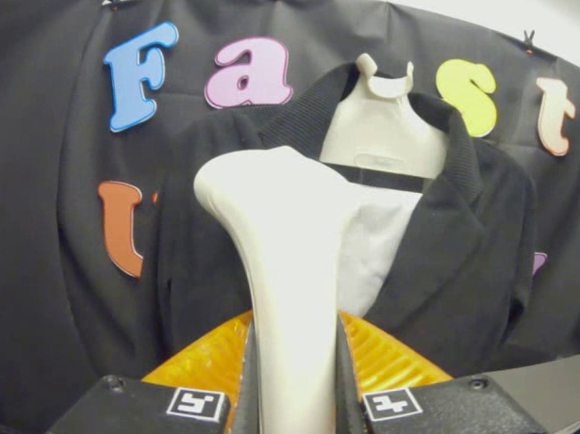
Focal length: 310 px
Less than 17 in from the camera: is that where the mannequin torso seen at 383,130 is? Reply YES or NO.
YES
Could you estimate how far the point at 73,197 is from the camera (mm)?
approximately 705 mm
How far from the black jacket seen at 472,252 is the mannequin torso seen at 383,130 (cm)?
approximately 15.7 cm
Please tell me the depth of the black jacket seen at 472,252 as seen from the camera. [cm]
approximately 24.9 cm
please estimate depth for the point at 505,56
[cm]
approximately 59.4 cm
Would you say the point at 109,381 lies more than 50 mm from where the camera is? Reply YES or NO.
YES
